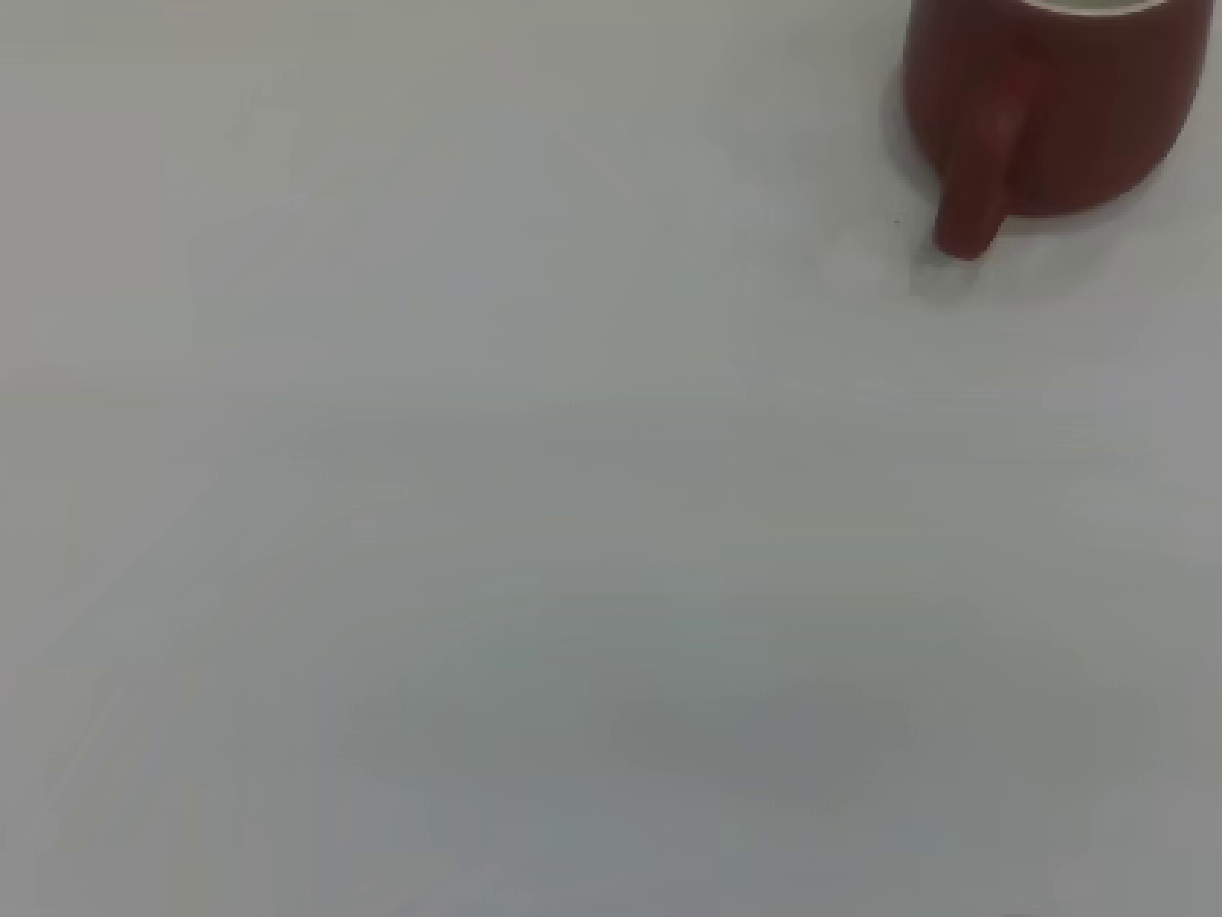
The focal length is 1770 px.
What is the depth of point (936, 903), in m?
0.472
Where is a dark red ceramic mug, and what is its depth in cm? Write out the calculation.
Pixel: (1055, 47)
Opposite edges: (904, 91), (1194, 91)
Apparent size = 1194 - 904 = 290 px
Physical size ~ 9.0 cm
Depth = focal length * physical size / apparent size = 1770 * 9.0 / 290 = 54.9 cm
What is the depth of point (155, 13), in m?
0.604
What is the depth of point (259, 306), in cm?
55.4
